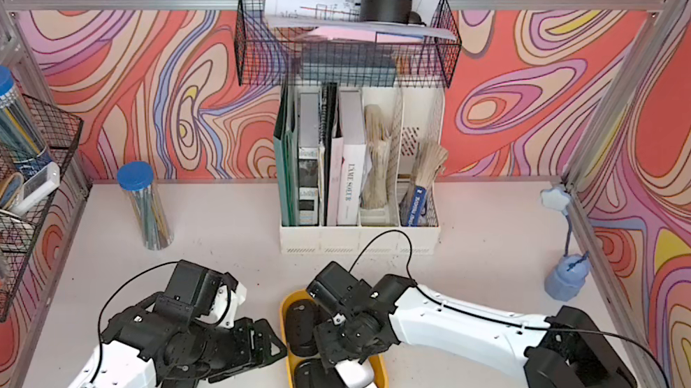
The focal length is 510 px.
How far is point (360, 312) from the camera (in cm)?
65.8
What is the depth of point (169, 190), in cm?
126.4
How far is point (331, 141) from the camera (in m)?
0.871
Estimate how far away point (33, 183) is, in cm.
77.1
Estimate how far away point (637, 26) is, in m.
0.971
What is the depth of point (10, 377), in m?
0.968
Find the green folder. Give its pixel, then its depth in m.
(286, 140), 0.883 m
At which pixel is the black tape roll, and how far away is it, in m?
(374, 8), 0.840 m
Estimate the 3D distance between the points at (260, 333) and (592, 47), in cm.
86.0
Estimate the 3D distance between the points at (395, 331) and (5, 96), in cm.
62.3
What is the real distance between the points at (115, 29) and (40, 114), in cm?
23.8
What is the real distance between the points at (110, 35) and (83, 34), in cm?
5.0
